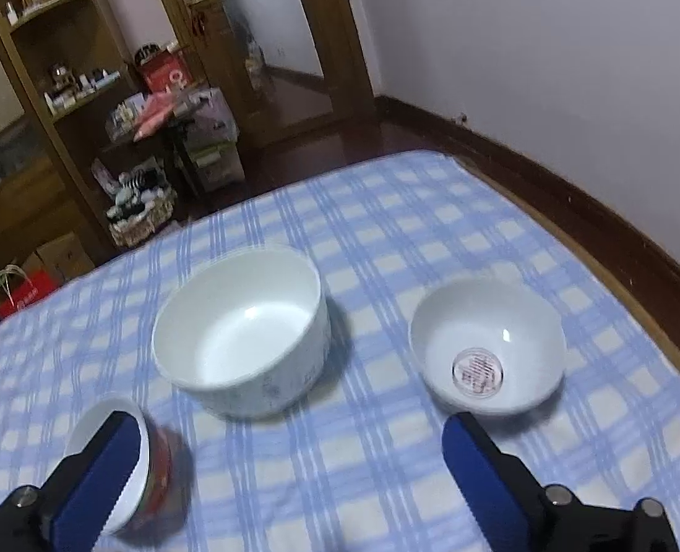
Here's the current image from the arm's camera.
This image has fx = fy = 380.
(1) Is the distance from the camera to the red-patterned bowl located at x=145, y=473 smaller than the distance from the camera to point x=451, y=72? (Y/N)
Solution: Y
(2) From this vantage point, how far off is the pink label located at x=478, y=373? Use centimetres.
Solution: 27.0 centimetres.
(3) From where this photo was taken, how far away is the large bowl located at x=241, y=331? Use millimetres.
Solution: Somewhere near 359 millimetres.
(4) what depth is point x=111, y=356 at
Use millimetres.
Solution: Its depth is about 369 millimetres.
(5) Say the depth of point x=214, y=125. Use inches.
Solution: Point x=214, y=125 sits about 58.3 inches away.
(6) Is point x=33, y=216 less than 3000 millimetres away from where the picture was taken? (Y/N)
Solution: Y
